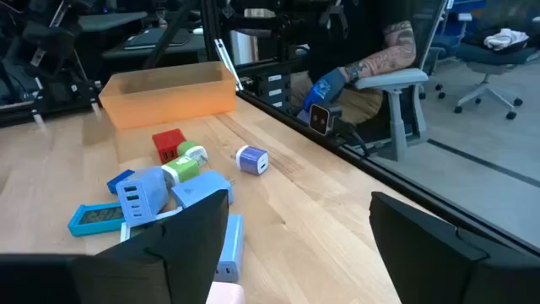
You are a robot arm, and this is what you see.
In the end effector's frame, where vertically is the clock at 98,219 compared with the gripper's line of pointing in cm? Leave out the unit. Count up as positive.
=> -11.0
From the wrist camera view, how far is the red block from the fingertips in cm? Leave out the unit.
=> 35.2
Figure out whether the clock at 98,219 lies left or right of the hand.
=> left
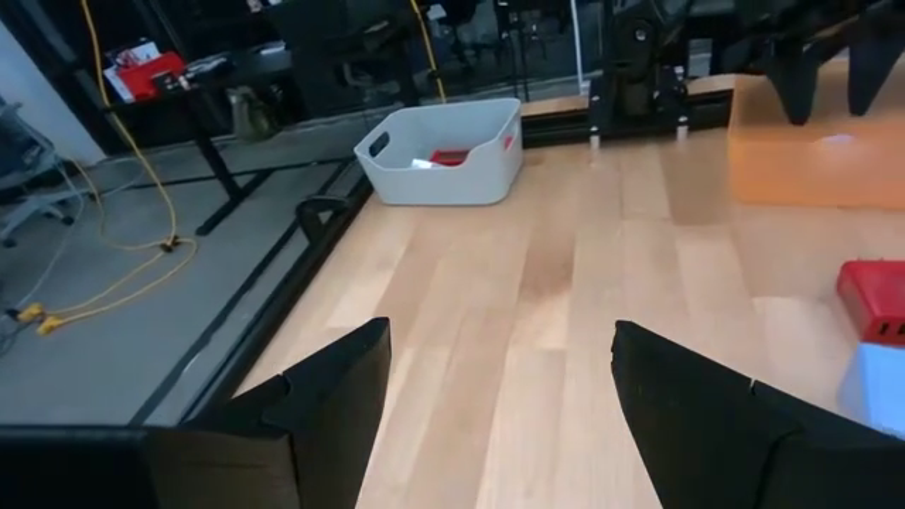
In the end effector's frame, where vertically is the blue charger block at 871,390 compared with the gripper's line of pointing in cm? Leave out the unit. Positive means up.
=> -9.0
From the wrist camera view, how far is the red block at 871,280 from the fingertips in cm? Leave out the unit.
=> 34.1
Figure out whether the blue charger block at 871,390 lies left or right of the hand.
=> right
